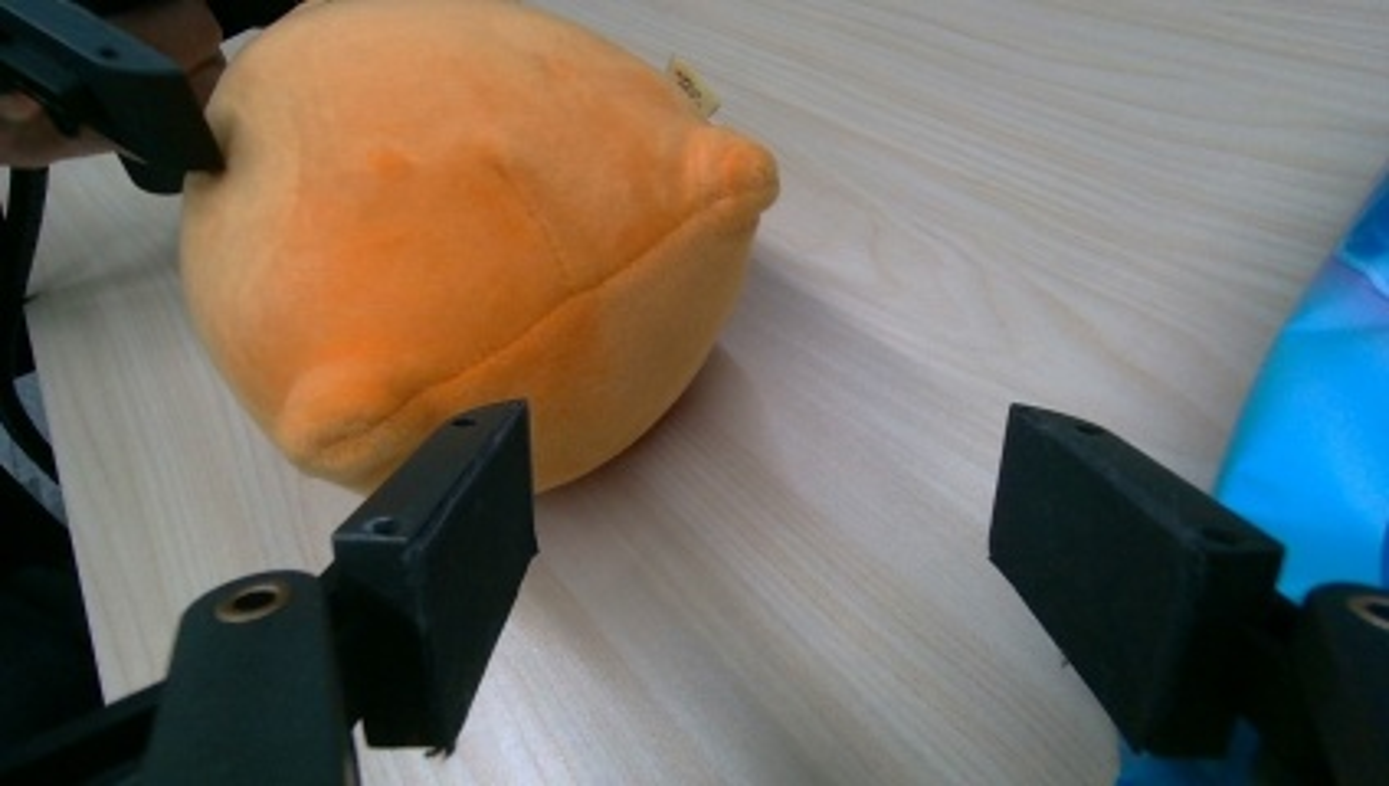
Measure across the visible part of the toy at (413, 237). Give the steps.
Actual size ≈ 10.6 cm
Edges: (229, 166), (708, 351)
Size in pixels = √((708 - 229)² + (351 - 166)²) = 513 px
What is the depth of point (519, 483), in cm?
9.4
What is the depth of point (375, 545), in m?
0.06
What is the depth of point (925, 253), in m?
0.22
